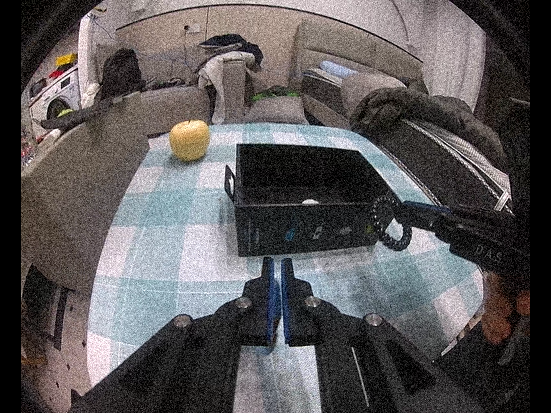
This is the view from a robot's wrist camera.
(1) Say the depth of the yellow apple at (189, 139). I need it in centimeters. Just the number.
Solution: 28.3
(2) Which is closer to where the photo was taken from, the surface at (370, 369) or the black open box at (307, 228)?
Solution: surface at (370, 369)
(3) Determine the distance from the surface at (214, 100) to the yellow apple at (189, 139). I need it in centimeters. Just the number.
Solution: 101.7
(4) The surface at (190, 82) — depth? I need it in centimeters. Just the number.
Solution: 101.5
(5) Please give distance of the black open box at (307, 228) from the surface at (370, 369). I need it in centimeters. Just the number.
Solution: 14.4
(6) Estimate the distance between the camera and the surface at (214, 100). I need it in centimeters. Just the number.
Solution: 105.1
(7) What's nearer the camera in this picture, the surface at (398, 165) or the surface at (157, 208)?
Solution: surface at (157, 208)
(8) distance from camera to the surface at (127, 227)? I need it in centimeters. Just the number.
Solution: 20.6
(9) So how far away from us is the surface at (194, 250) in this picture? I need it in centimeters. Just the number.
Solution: 20.0
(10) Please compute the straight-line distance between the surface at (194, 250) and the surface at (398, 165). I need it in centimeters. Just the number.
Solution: 80.8
